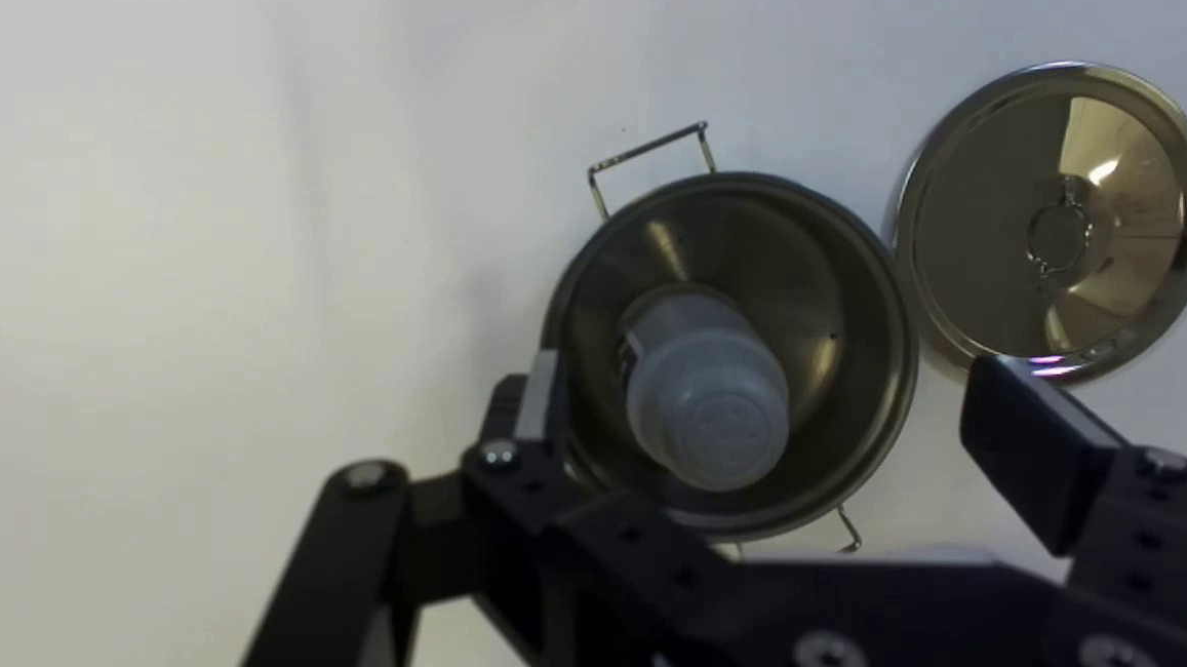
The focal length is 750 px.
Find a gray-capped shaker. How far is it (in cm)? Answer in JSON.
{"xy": [707, 390], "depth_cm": 15.9}
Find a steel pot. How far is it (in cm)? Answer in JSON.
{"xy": [859, 299], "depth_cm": 21.1}
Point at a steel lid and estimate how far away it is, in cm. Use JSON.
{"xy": [990, 267], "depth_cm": 23.0}
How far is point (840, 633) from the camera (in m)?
0.074
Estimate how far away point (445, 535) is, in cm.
11.0
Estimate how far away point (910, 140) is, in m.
0.224
